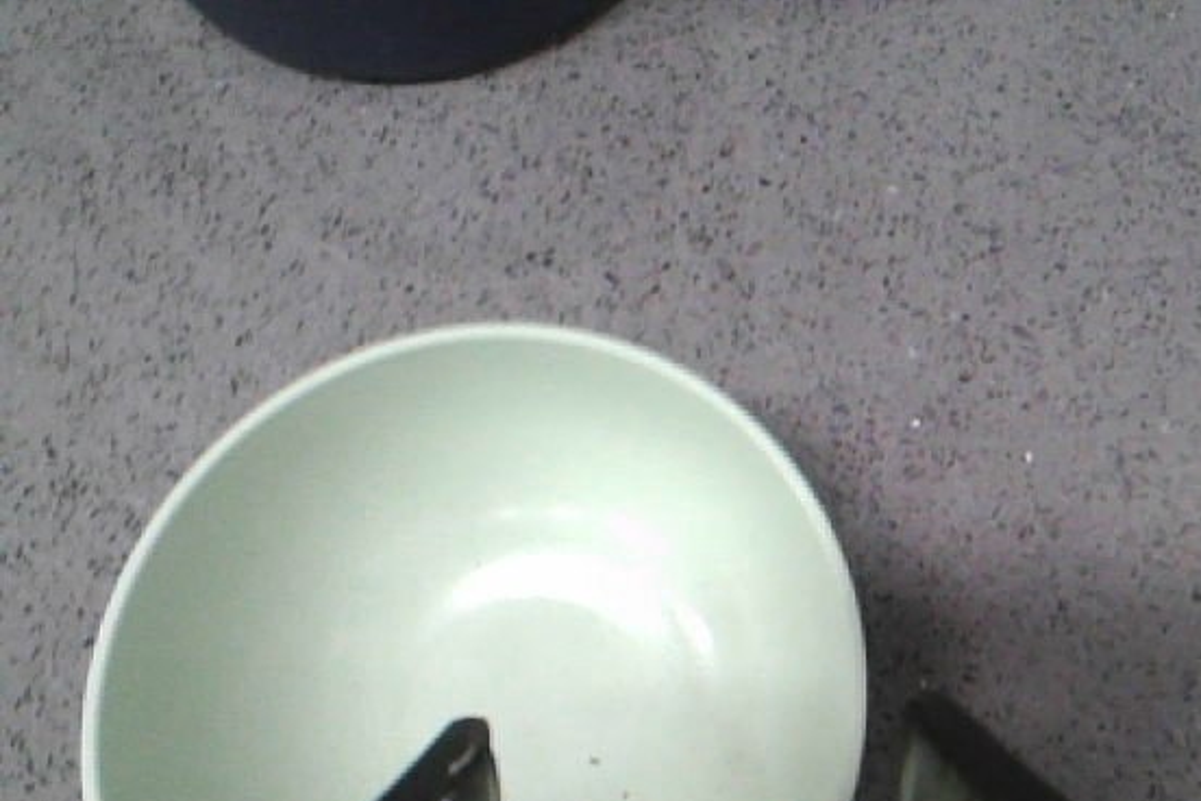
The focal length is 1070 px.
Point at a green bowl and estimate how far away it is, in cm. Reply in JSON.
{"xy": [518, 525], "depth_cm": 24.6}
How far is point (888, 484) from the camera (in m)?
0.258
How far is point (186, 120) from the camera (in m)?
0.305
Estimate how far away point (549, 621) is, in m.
0.245
